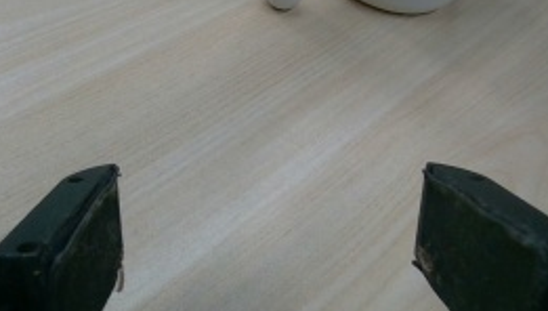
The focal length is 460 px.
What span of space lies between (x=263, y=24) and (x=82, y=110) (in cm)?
8.9

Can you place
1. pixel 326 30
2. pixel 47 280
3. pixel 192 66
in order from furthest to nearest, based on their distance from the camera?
pixel 326 30 > pixel 192 66 > pixel 47 280

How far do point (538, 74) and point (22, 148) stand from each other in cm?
22.0

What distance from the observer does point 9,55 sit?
0.545ft

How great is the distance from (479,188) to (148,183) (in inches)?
3.92

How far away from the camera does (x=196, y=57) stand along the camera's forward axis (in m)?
0.184

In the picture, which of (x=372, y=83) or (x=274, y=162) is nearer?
(x=274, y=162)

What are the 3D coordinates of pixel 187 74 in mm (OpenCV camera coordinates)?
(-34, -32, 178)

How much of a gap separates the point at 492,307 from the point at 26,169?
0.134 m

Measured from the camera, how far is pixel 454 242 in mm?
86

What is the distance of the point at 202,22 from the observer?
0.197 m

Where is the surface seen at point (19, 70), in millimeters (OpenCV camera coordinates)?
(-95, -32, 163)

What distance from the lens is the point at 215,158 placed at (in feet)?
0.517

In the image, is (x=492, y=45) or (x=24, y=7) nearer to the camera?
(x=24, y=7)

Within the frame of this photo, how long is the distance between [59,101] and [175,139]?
0.045 metres

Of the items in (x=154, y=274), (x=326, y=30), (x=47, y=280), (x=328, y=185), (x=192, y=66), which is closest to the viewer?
(x=47, y=280)

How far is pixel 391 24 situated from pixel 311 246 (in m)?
0.125

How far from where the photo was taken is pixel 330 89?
0.188 m

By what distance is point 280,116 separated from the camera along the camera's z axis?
0.175 m

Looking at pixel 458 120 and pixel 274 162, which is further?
pixel 458 120

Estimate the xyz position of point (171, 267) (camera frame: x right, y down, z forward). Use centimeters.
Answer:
(-3.1, 3.3, 13.3)

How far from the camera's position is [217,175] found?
154 millimetres

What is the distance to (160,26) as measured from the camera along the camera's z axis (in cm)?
19.1
